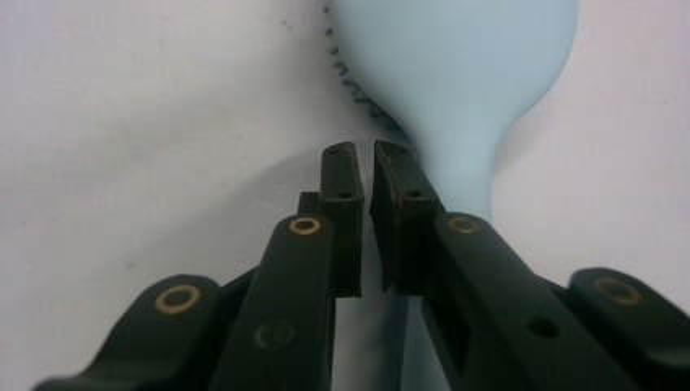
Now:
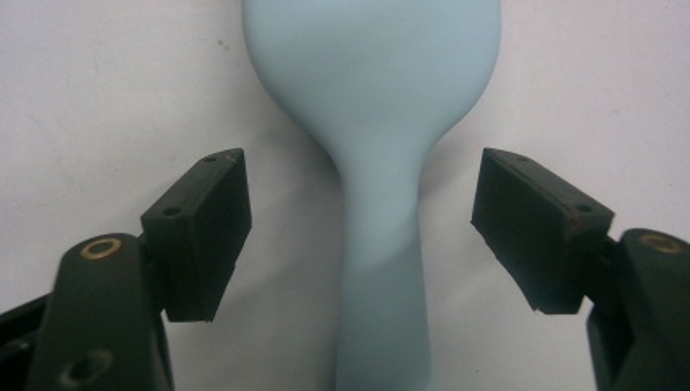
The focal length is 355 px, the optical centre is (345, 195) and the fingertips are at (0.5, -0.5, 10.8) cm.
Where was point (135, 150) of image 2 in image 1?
[202, 128]
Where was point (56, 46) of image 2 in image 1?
[122, 22]
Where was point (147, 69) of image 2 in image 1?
[212, 46]
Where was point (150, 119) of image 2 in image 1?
[216, 97]
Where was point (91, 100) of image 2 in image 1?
[157, 76]
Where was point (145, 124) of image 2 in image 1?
[211, 102]
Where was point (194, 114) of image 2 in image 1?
[259, 94]
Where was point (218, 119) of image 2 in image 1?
[282, 99]
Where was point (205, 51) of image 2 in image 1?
[269, 30]
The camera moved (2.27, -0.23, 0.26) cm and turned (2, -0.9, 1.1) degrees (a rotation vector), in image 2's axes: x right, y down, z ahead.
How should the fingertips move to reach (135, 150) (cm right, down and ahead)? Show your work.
Match in image 1: (202, 128)
Lens distortion: small
With the camera's turn undone = (202, 128) rotated by (-2, 0.9, -1.1) degrees = (208, 144)
Parallax in x = 208 - 135 = 73 px
Pixels from centre = 208 - 345 = -137 px
Depth = (focal length * move right - pixels from centre * move ahead) / parallax = (355 * 2.27 - (-137) * 0.26) / 73 = (805.85 - (-35.62)) / 73 = 841.47 / 73 = 11.5 cm
Right of the camera = (x - centre x) * depth / focal length = (135 - 345) * 11.5 / 355 = -6.8 cm
Down from the camera = (y - centre y) * depth / focal length = (150 - 195) * 11.5 / 355 = -1.5 cm
Offset = (right, down, depth) - fingertips = (-6.8, -1.5, 11.5) - (0.5, -0.5, 10.8) = (-7.3, -1.0, 0.7) cm
Is that point where the fingertips would close? no
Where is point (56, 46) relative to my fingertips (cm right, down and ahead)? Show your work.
Match in image 1: (122, 22)
Lens distortion: small
With the camera's turn undone = (122, 22) rotated by (-2, 0.9, -1.1) degrees = (130, 43)
Parallax in x = 130 - 56 = 74 px
Pixels from centre = 130 - 345 = -215 px
Depth = (focal length * move right - pixels from centre * move ahead) / parallax = (355 * 2.27 - (-215) * 0.26) / 74 = (805.85 - (-55.9)) / 74 = 861.75 / 74 = 11.6 cm
Right of the camera: about -9.6 cm
Down from the camera: about -4.9 cm
Offset = (right, down, depth) - fingertips = (-9.6, -4.9, 11.6) - (0.5, -0.5, 10.8) = (-10.1, -4.4, 0.8) cm
Is that point where the fingertips would close? no
